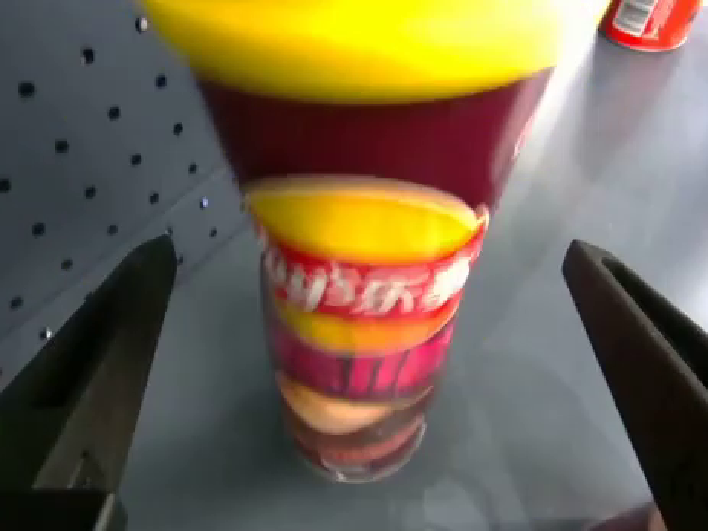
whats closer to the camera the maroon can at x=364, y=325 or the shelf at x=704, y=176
the maroon can
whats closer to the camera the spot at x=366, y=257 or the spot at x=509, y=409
the spot at x=366, y=257
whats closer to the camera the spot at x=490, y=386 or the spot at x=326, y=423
the spot at x=326, y=423
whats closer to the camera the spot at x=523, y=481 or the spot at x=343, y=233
the spot at x=343, y=233
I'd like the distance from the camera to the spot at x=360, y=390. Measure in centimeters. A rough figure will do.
13cm
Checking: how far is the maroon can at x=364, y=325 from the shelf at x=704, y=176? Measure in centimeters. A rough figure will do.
32cm
